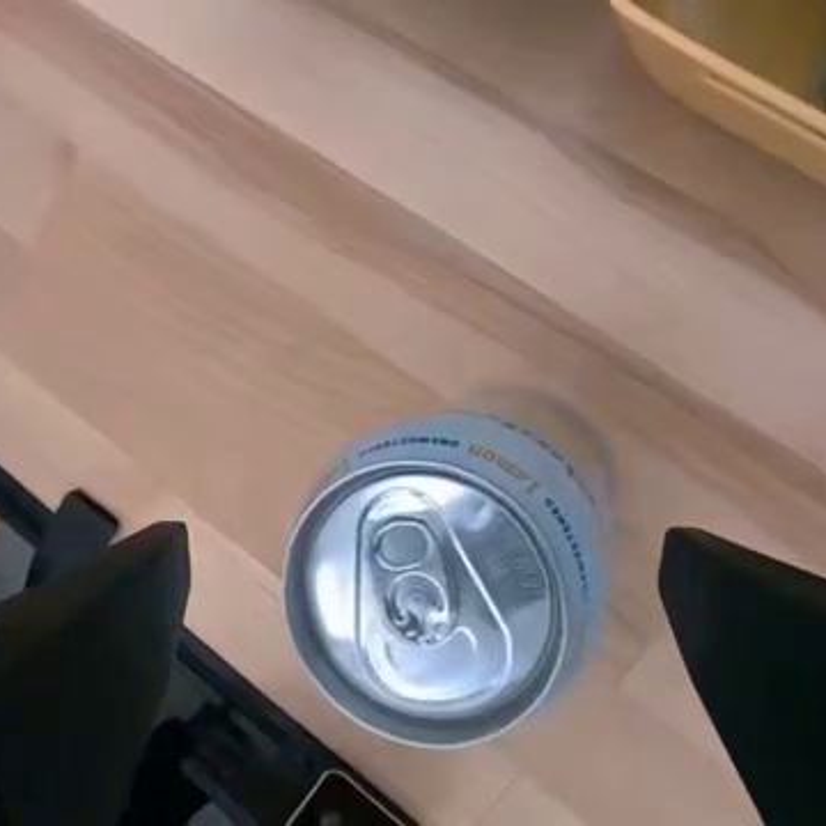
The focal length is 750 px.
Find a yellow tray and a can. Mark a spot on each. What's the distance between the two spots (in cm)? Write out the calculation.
Yellow tray: pixel (744, 76), depth ≈ 14.3 cm
Can: pixel (441, 574), depth ≈ 12.7 cm
Gap in the image plane ≈ 11.1 cm
Depth gap = 14.3 - 12.7 = 1.6 cm
Total distance = √(gap in the image plane² + depth gap²) = √(11.1² + 1.6²) = 11.2 cm
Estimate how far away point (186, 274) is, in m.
0.278
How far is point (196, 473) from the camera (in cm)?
28.6
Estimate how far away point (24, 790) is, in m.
0.065
